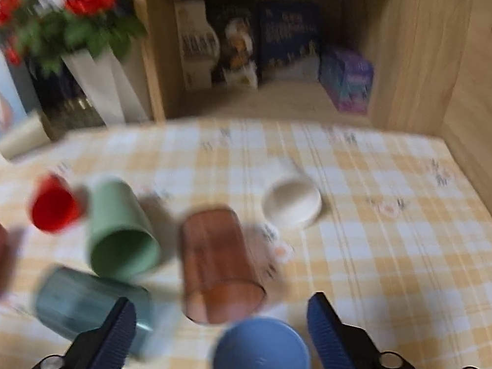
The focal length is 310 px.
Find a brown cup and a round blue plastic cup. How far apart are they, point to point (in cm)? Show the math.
Brown cup: at (205, 250), depth ~ 25.0 cm
Round blue plastic cup: at (261, 366), depth ~ 14.5 cm
Difference in the image plane ~ 6.2 cm
Depth difference = 25.0 - 14.5 = 10.5 cm
Straight-line distance = sqrt(difference in the image plane**2 + depth difference**2) = sqrt(6.2**2 + 10.5**2) = 12.2 cm
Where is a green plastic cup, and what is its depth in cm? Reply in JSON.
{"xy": [124, 248], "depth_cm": 32.4}
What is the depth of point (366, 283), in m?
0.289
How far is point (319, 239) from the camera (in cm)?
33.0
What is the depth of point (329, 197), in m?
0.377
